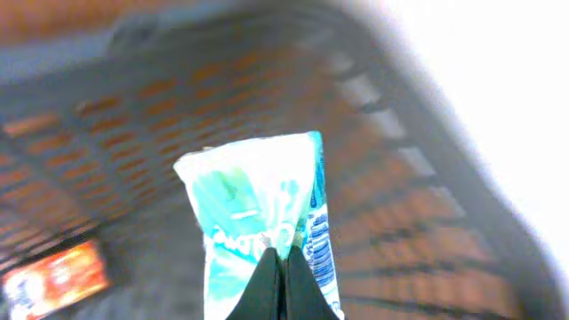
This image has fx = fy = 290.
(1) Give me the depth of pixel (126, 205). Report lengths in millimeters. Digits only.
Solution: 314
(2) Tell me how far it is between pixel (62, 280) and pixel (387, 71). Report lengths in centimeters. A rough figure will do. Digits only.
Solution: 37
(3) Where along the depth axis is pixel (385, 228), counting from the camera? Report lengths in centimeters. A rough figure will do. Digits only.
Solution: 28
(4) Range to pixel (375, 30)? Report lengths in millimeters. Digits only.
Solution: 262
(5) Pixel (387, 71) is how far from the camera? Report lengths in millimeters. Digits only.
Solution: 252
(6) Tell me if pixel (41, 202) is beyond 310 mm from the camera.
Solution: no
